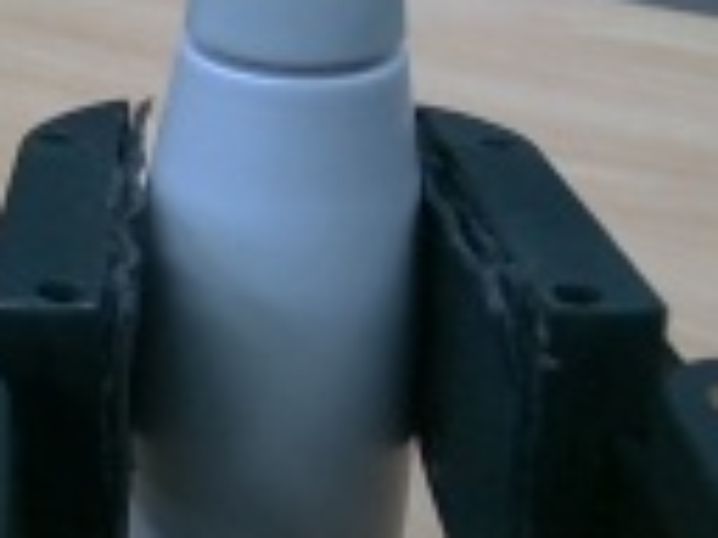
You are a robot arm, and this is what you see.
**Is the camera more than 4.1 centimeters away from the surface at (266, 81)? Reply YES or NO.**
YES

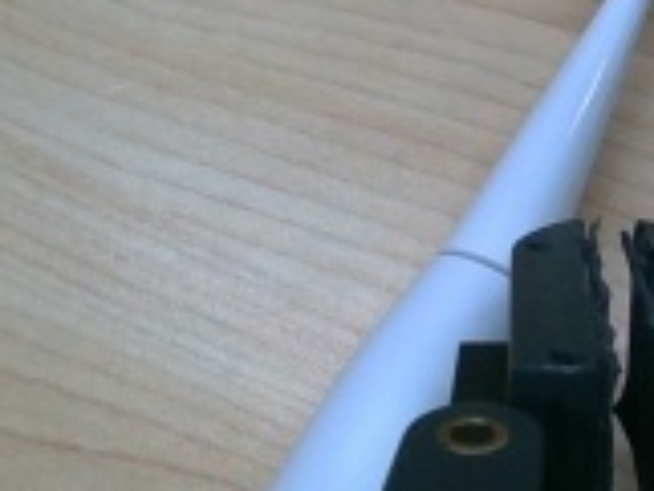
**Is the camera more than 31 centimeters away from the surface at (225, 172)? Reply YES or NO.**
NO

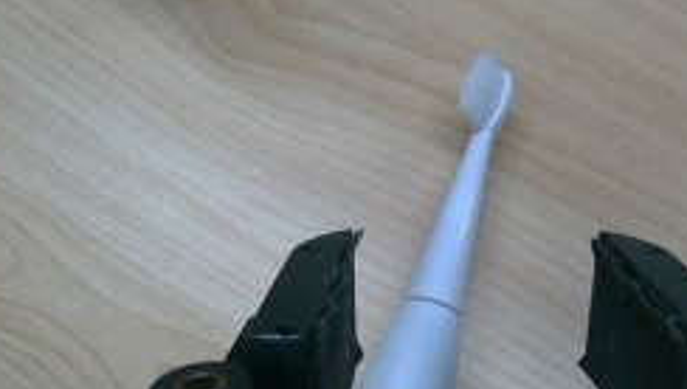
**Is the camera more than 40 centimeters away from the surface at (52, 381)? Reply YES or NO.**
NO

